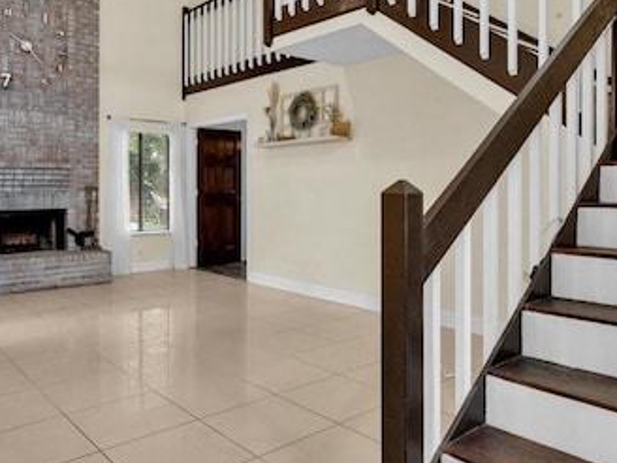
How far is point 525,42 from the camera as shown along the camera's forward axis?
12.4ft

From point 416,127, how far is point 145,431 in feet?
11.5

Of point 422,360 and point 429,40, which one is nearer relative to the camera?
point 422,360

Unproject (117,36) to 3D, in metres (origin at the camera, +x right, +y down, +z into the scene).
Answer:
(-2.74, -2.80, 7.73)

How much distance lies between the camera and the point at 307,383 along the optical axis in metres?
3.64

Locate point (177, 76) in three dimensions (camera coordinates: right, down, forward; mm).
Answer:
(-1992, -2367, 8260)

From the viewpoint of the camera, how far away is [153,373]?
3.80m

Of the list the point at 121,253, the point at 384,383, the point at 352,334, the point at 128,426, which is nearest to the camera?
the point at 384,383

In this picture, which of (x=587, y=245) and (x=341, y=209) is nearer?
(x=587, y=245)

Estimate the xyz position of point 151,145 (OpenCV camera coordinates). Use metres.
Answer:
(-2.35, -1.29, 8.18)

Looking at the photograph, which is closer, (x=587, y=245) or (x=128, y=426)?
(x=587, y=245)

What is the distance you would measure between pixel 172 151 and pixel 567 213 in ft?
21.6

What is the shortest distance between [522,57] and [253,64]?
4.24 m

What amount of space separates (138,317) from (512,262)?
13.5 ft

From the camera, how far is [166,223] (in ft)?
27.4

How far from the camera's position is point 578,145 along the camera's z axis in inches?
104

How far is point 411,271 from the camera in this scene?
1673 millimetres

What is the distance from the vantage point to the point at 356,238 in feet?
19.1

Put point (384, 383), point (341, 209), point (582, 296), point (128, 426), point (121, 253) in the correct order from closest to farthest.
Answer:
1. point (384, 383)
2. point (582, 296)
3. point (128, 426)
4. point (341, 209)
5. point (121, 253)

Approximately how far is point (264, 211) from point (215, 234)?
1.98 m

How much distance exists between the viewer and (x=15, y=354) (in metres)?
4.21

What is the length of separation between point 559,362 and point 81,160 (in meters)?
6.86

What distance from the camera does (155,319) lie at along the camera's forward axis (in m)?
5.32
